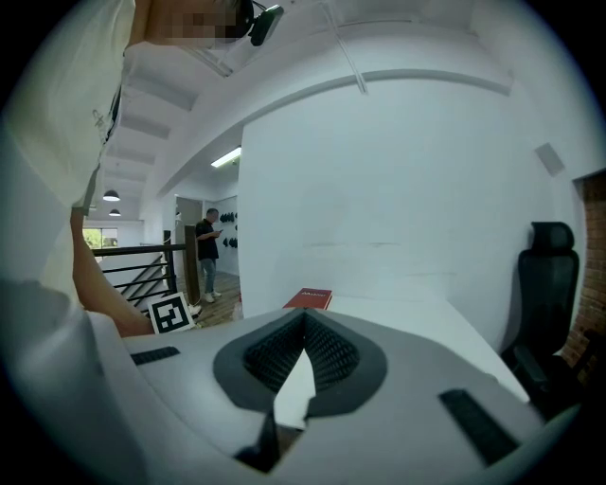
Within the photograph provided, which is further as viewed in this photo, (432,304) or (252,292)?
(252,292)

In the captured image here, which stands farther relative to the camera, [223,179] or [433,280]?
[223,179]

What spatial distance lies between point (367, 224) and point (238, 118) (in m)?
1.42

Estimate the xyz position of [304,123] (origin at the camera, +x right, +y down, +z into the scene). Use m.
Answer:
(0.004, -0.783, 0.792)

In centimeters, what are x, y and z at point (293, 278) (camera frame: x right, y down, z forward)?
(-6.5, 21.9, 85.5)

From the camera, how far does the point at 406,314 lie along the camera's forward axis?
0.48 metres

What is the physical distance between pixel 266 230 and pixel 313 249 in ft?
1.17

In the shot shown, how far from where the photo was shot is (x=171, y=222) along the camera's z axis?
10.292 feet

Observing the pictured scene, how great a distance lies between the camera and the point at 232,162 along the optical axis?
3388 millimetres

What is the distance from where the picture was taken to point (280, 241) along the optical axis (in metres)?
0.89

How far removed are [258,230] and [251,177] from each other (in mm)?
414

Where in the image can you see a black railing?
(143, 266)

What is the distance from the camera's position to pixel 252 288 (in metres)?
1.01

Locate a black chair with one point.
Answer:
(549, 285)

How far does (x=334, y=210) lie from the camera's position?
29.09 inches

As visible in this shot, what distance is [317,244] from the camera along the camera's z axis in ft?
2.57

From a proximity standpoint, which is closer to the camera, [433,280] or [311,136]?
[433,280]

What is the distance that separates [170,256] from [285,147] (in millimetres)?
1815

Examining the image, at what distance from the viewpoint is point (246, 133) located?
1.02 meters
